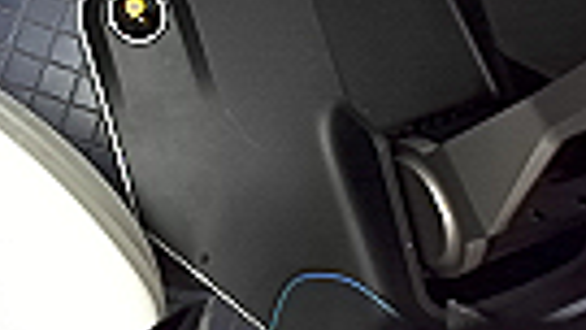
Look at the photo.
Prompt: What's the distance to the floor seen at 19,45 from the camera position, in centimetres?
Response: about 38.5 cm

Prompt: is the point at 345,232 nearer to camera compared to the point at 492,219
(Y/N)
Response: N

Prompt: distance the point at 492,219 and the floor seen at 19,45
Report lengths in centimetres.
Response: about 47.4 cm

